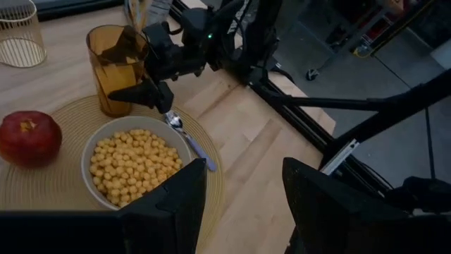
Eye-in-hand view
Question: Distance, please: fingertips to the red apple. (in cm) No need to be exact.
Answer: The red apple is 34 cm away.

